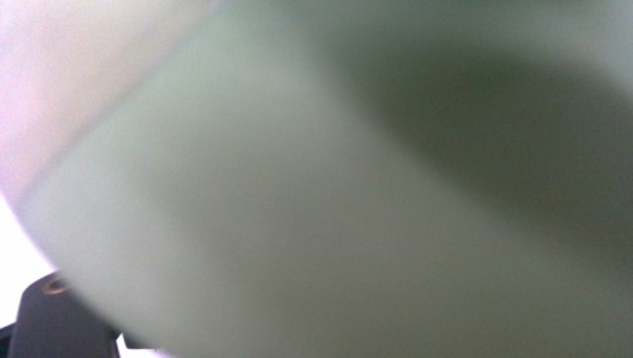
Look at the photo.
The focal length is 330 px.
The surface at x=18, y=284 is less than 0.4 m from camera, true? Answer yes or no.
Yes.

